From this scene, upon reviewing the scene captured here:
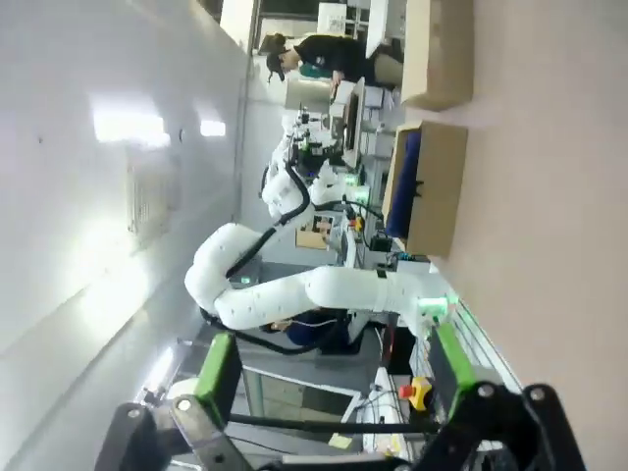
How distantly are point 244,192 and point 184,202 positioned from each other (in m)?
2.11

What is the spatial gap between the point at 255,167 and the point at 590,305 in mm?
5646

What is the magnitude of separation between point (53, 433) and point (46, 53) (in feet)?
7.72

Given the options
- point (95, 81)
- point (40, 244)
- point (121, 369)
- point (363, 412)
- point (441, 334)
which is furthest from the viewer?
point (121, 369)

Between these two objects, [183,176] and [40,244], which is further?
[183,176]

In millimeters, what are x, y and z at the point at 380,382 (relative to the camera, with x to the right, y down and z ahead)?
(224, 479, 1121)

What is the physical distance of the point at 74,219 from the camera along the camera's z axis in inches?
75.62

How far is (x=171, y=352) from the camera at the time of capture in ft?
11.20

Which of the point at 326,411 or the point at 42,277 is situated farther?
the point at 42,277

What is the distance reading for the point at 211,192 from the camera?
4364 millimetres

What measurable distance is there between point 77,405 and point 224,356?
2.62 meters

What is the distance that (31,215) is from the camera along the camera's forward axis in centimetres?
153.9

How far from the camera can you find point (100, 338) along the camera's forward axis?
7.207 feet

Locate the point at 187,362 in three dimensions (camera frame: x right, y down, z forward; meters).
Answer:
(-1.347, 1.291, 3.437)

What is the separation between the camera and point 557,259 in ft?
1.01

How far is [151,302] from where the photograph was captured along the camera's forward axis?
3.05 metres

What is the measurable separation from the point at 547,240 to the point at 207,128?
431.1 cm

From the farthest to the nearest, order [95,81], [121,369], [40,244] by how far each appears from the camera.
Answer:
[121,369] → [95,81] → [40,244]

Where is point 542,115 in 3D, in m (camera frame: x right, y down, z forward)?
(0.272, -0.151, 0.341)

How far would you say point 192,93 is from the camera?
356.4cm

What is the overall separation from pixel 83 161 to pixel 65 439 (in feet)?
6.21

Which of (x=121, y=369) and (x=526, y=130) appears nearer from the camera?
(x=526, y=130)

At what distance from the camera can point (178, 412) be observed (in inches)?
3.57
